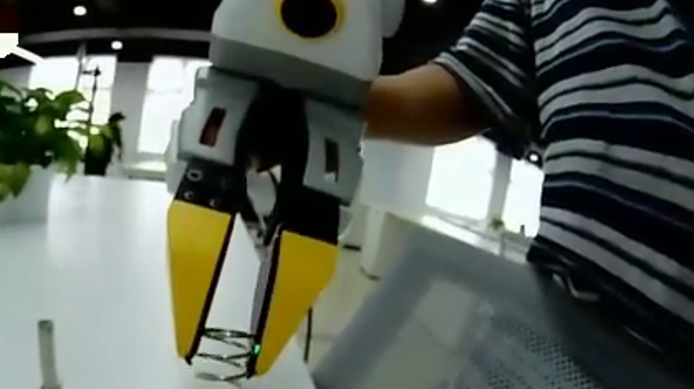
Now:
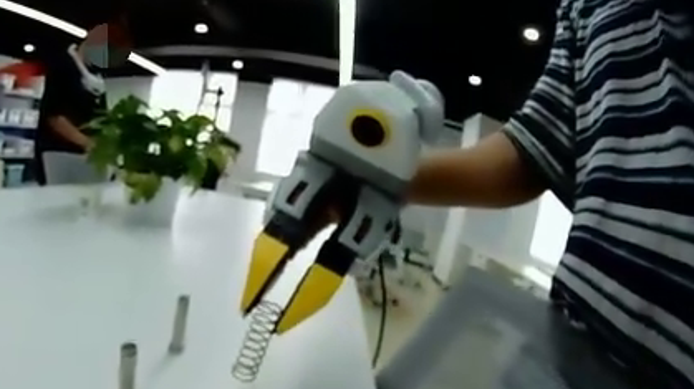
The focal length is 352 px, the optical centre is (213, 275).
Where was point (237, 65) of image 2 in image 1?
[116, 46]
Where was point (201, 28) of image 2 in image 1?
[80, 11]
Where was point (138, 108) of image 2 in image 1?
[1, 90]
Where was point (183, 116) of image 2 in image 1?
[51, 95]
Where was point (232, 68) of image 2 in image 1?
[111, 49]
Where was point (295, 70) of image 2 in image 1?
[176, 46]
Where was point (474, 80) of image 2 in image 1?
hidden
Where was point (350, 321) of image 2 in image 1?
hidden
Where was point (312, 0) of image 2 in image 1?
out of view
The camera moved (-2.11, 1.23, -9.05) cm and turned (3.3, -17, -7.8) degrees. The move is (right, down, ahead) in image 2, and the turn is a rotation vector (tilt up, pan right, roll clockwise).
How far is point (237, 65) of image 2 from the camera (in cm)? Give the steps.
Match in image 1: (116, 46)
Lens distortion: too large to triangulate
Depth ≈ 444.9 cm
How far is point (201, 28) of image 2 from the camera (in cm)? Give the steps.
Match in image 1: (80, 11)
Lens distortion: too large to triangulate
Depth ≈ 378.0 cm
